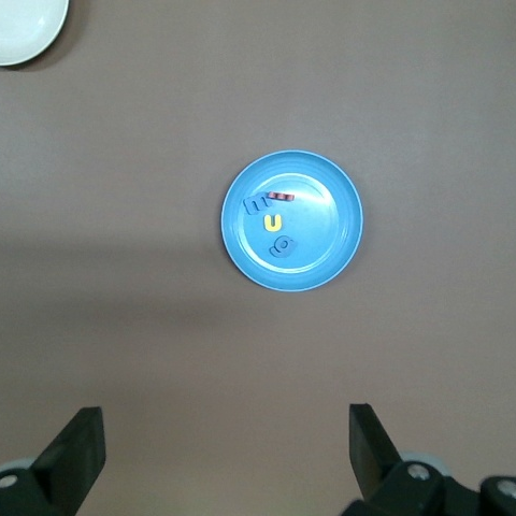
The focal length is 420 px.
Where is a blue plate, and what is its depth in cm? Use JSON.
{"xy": [291, 212], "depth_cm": 59.7}
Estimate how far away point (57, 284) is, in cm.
62.2
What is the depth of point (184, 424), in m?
0.652
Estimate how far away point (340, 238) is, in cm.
59.6
